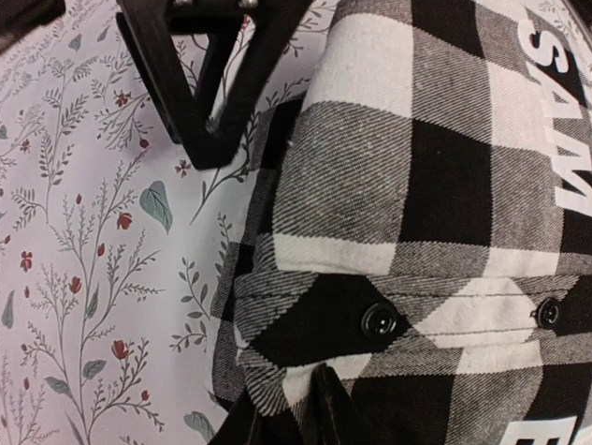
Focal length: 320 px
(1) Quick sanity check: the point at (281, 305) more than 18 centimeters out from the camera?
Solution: no
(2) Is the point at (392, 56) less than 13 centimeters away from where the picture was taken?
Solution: yes
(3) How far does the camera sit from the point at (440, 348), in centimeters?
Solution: 9.1 centimeters
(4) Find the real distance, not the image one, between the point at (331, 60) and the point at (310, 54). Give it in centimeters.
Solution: 11.6 centimeters
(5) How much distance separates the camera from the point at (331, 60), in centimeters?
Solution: 9.4 centimeters
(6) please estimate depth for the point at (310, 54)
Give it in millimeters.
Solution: 193 millimeters
